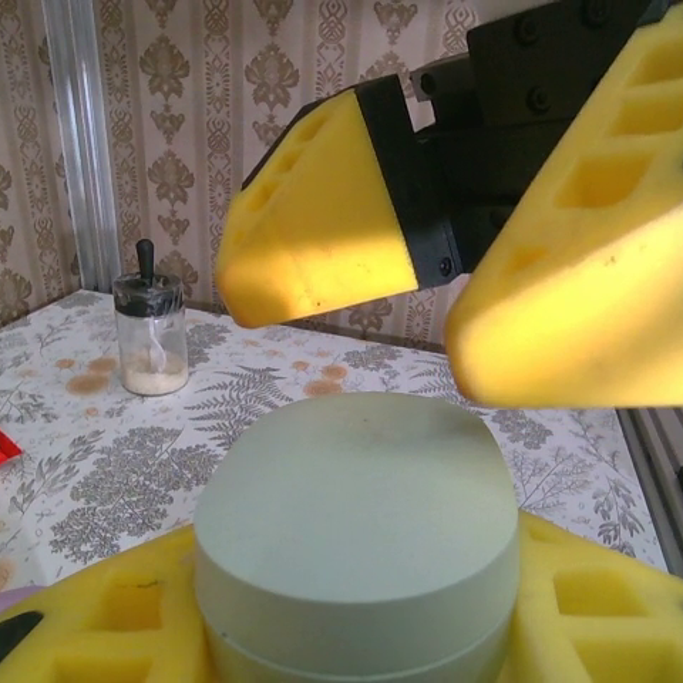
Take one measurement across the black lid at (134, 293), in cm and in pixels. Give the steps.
Physical size ≈ 5.1 cm
Edge pixels: (115, 309), (159, 275)
Apparent size = √((159 - 115)² + (309 - 275)²) = 56 px
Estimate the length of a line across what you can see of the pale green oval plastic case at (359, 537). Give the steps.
Physical size ≈ 3.6 cm
Edge pixels: (197, 537), (517, 537)
Apparent size = 517 - 197 = 320 px
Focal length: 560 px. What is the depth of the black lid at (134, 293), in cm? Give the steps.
Depth = focal length · physical size / apparent size = 560 · 5.1 / 56 = 51.0 cm
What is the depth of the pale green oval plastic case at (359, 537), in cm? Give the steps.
Depth = focal length · physical size / apparent size = 560 · 3.6 / 320 = 6.3 cm
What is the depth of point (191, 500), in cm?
42.3
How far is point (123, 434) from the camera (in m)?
0.490
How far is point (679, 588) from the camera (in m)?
0.068
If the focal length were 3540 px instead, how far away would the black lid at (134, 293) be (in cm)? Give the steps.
Depth = focal length · physical size / apparent size = 3540 · 5.1 / 56 = 322.4 cm
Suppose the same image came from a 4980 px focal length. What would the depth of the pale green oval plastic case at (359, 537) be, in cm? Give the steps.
Depth = focal length · physical size / apparent size = 4980 · 3.6 / 320 = 56.0 cm
